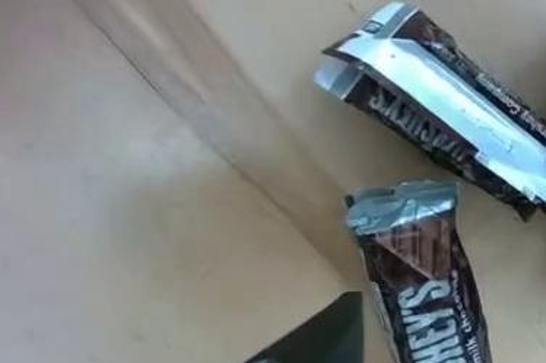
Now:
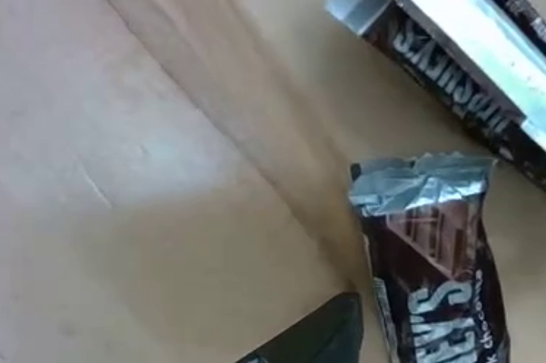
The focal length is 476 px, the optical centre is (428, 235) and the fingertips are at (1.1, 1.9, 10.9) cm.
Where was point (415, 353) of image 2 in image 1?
[408, 339]
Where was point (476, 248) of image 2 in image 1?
[450, 252]
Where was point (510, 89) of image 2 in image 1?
[463, 130]
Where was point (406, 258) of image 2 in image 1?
[394, 265]
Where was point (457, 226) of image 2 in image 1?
[433, 237]
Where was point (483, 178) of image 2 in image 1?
[452, 197]
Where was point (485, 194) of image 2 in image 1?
[454, 209]
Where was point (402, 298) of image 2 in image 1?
[393, 297]
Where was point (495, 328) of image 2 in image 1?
[473, 315]
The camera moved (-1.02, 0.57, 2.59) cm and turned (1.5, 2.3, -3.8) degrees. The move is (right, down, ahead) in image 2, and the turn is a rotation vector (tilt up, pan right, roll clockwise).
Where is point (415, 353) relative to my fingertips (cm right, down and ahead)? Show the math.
Same point in image 1: (408, 339)
Lens distortion: small
With the camera's turn undone = (408, 339) rotated by (-1.5, -2.3, 3.8) degrees = (381, 350)
Parallax in x = 381 - 415 = -34 px
Pixels from centre = 381 - 428 = -47 px
Depth = (focal length × move right - pixels from centre × move ahead) / parallax = (476 × (-1.02) - (-47) × 2.59) / (-34) = (-485.52 - (-121.73)) / (-34) = -363.79 / (-34) = 10.7 cm
Right of the camera = (x - centre x) × depth / focal length = (415 - 428) × 10.7 / 476 = -0.3 cm
Down from the camera = (y - centre y) × depth / focal length = (353 - 235) × 10.7 / 476 = 2.7 cm
Offset = (right, down, depth) - fingertips = (-0.3, 2.7, 10.7) - (1.1, 1.9, 10.9) = (-1.4, 0.8, -0.2) cm
Between the fingers? yes
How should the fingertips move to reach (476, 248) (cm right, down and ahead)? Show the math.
Same point in image 1: (450, 252)
Lens distortion: small
With the camera's turn undone = (450, 252) rotated by (-1.5, -2.3, 3.8) degrees = (429, 265)
Parallax in x = 429 - 476 = -47 px
Pixels from centre = 429 - 428 = 1 px
Depth = (focal length × move right - pixels from centre × move ahead) / parallax = (476 × (-1.02) - 1 × 2.59) / (-47) = (-485.52 - 2.59) / (-47) = -488.11 / (-47) = 10.4 cm
Right of the camera = (x - centre x) × depth / focal length = (476 - 428) × 10.4 / 476 = 1.0 cm
Down from the camera = (y - centre y) × depth / focal length = (248 - 235) × 10.4 / 476 = 0.3 cm
Offset = (right, down, depth) - fingertips = (1.0, 0.3, 10.4) - (1.1, 1.9, 10.9) = (-0.1, -1.6, -0.5) cm
Between the fingers? maybe
